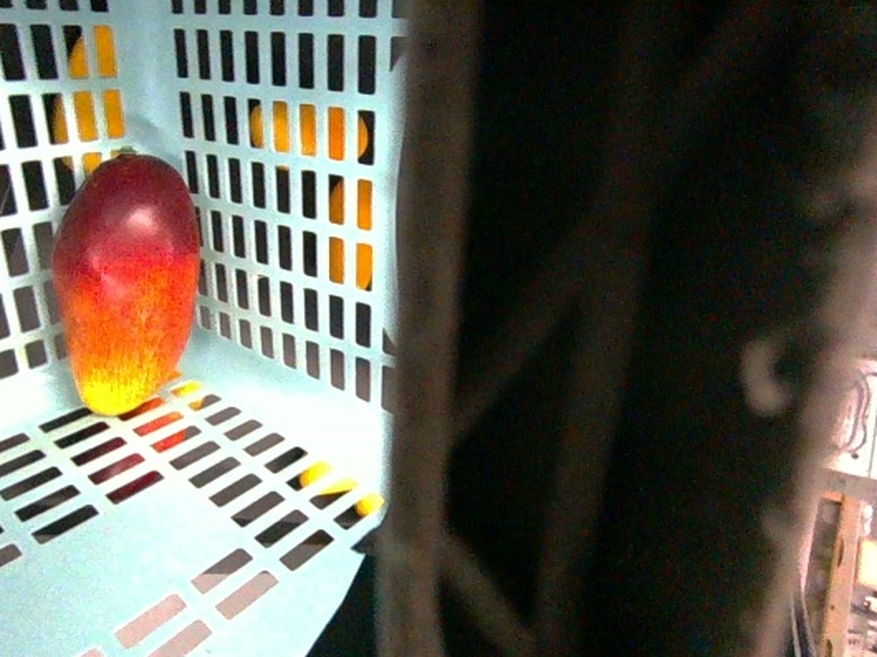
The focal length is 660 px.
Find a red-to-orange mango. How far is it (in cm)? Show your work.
Position in the image: (126, 285)
Edges: (125, 154), (125, 412)
Size in the image = 412 − 154 = 258 px
True size ≈ 11.5 cm
Depth = focal length × true size / size in the image = 660 × 11.5 / 258 = 29.4 cm
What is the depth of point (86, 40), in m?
0.276
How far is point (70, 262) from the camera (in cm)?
26.5
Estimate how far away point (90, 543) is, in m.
0.244
